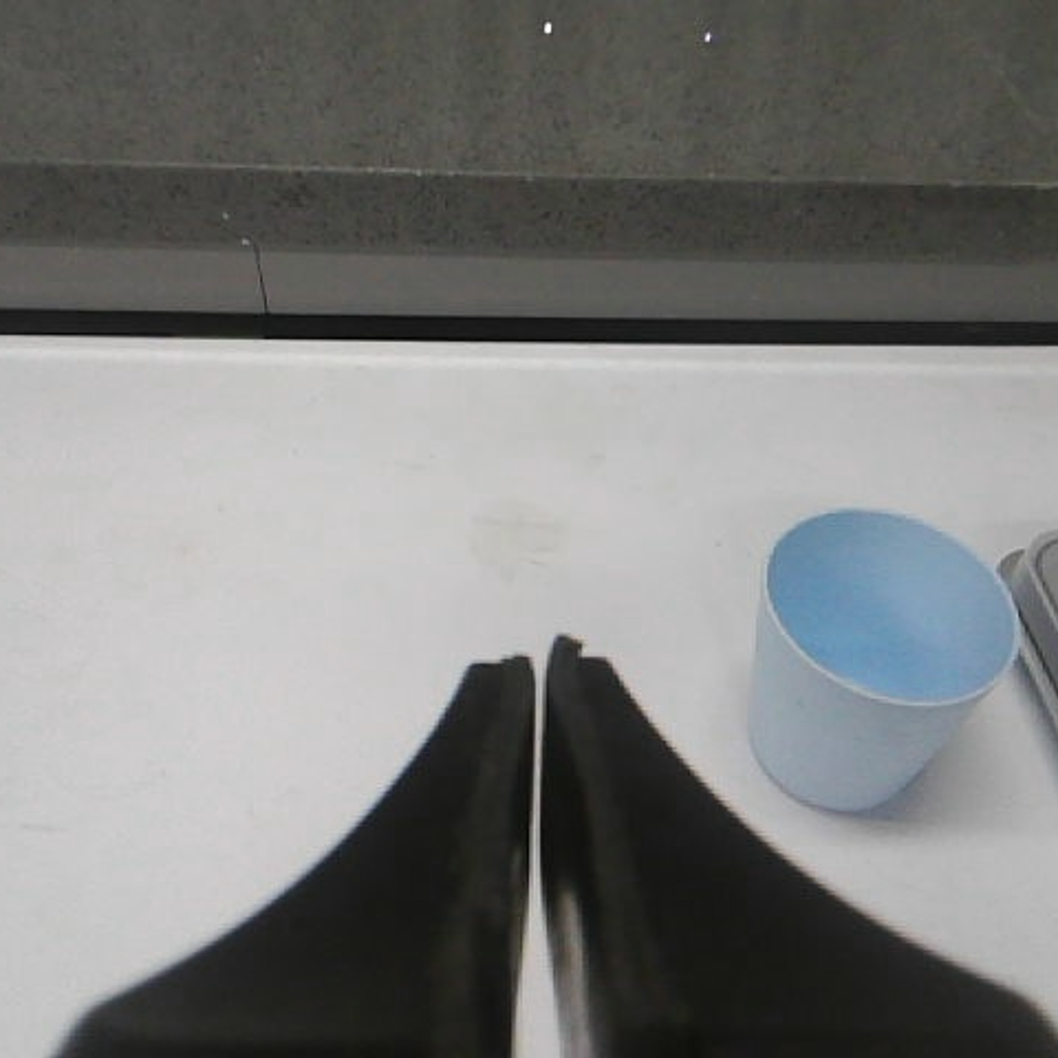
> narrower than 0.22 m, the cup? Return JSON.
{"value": true}
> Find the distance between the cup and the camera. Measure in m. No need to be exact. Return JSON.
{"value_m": 0.38}
